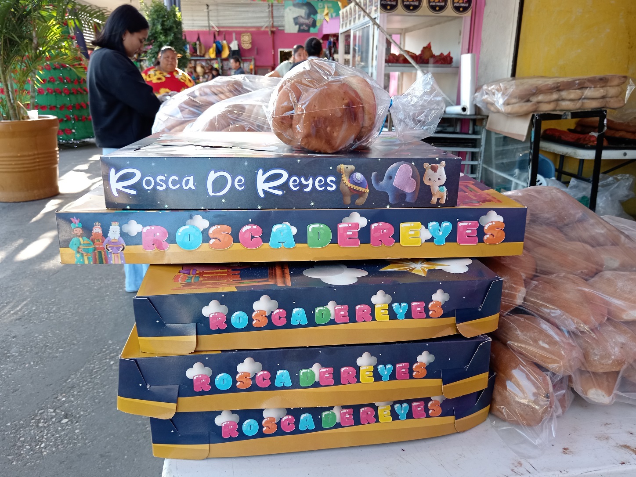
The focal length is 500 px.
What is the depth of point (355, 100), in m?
0.723
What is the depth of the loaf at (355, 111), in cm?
78.8
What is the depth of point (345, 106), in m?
0.723
